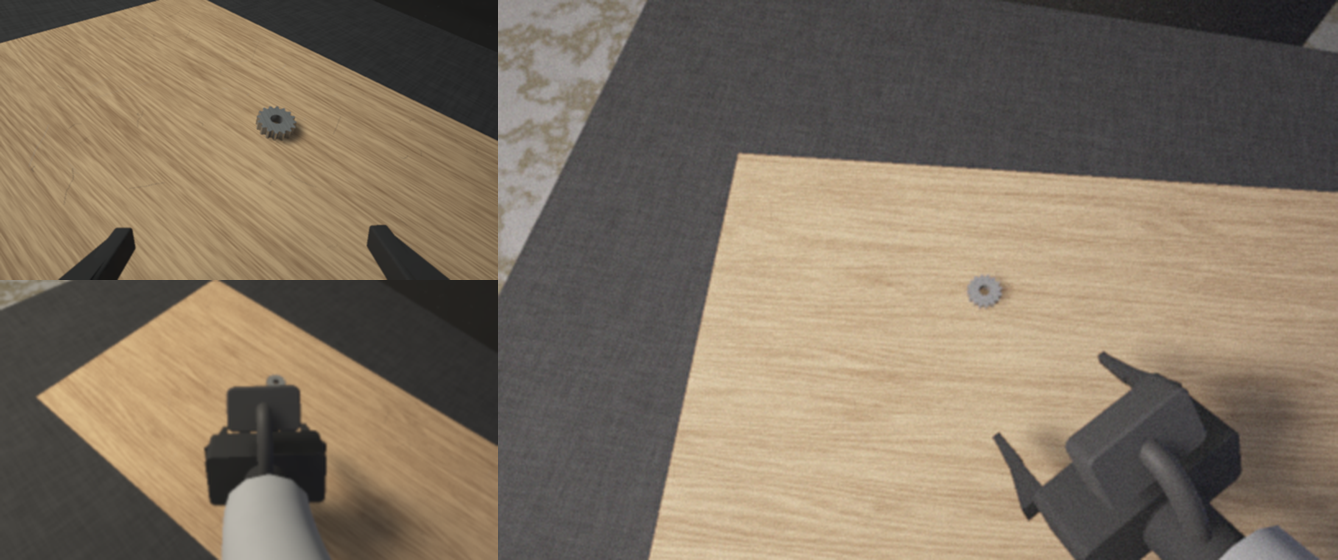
the gear @ 274,128 vs the spot at 222,201 depth delta - 34 mm
the spot at 448,197 depth from viewpoint - 175 mm
farthest of the spot at 38,15 and the spot at 184,228 - the spot at 38,15
closer to camera (the spot at 212,182 vs the spot at 214,59) - the spot at 212,182
range to the spot at 83,48 - 240 mm
Euclidean the gear @ 274,128–the spot at 222,201 - 65 mm
